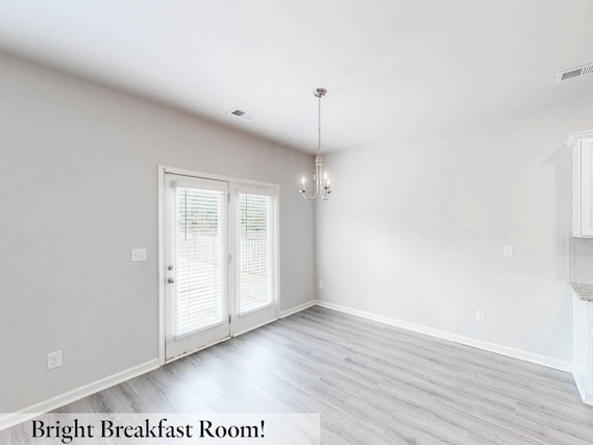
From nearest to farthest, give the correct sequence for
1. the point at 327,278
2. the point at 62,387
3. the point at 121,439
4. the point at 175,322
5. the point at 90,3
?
the point at 90,3, the point at 121,439, the point at 62,387, the point at 175,322, the point at 327,278

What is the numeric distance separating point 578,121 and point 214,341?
4.79m

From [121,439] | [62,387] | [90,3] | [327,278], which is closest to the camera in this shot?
[90,3]

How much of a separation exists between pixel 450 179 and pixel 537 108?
1.12 meters

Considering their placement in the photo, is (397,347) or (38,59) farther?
(397,347)

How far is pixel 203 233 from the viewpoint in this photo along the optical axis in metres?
3.38

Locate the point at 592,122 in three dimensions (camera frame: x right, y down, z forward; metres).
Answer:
(2.99, -1.01, 2.57)

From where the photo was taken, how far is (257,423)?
6.99ft

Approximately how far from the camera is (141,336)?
289 centimetres

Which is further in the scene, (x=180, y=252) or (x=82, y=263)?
(x=180, y=252)

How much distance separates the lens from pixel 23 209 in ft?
7.40

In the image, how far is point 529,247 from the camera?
291cm

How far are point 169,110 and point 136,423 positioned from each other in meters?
2.99

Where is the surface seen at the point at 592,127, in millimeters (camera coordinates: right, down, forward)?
(2993, -959, 2570)

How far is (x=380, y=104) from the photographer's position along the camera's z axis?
9.61ft

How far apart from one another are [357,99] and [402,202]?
1788 mm

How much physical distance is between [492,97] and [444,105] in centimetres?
44

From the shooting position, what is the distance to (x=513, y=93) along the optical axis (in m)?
2.57

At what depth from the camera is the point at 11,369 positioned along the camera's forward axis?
219 cm

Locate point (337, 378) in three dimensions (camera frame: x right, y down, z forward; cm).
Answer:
(42, 157, 269)

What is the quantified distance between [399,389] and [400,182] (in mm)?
2696

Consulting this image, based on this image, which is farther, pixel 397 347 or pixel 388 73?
pixel 397 347

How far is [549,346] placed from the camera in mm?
2794
